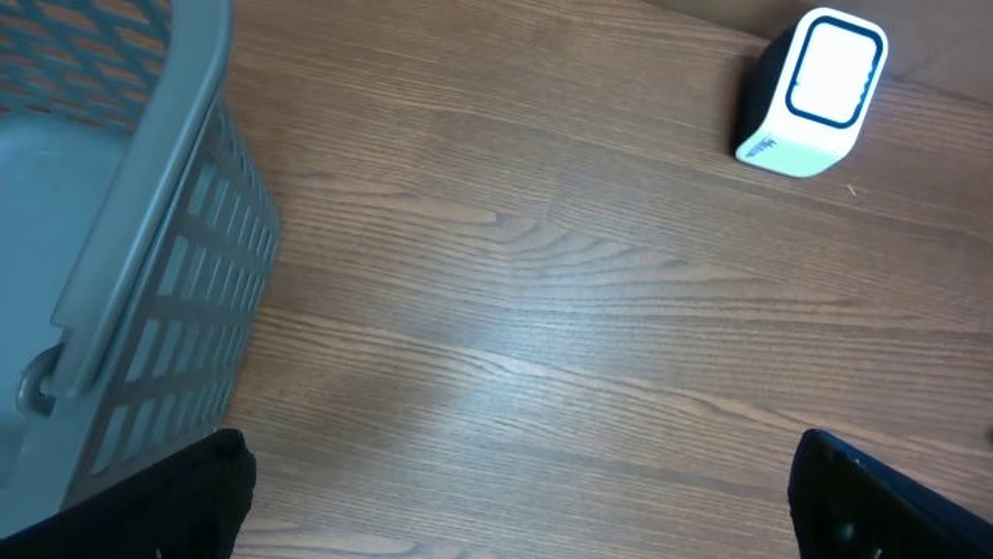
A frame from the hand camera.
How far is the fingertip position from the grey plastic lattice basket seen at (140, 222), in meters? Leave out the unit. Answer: 0.141
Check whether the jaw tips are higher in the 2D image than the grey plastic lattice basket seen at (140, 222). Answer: no
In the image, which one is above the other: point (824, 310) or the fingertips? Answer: point (824, 310)
